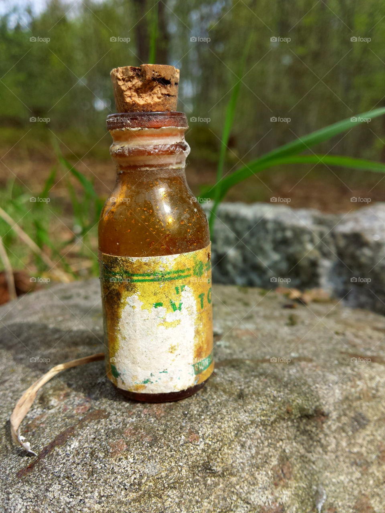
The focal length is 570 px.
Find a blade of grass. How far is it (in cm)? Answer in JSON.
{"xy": [227, 132], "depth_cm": 15.1}
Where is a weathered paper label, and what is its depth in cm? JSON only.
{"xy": [157, 320], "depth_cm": 10.8}
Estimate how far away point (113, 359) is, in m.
0.11
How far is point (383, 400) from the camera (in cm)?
12.5
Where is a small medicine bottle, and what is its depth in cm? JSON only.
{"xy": [155, 264], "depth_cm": 10.6}
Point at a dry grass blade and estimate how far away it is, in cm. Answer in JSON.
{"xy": [33, 393], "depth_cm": 11.5}
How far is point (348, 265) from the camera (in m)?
0.17
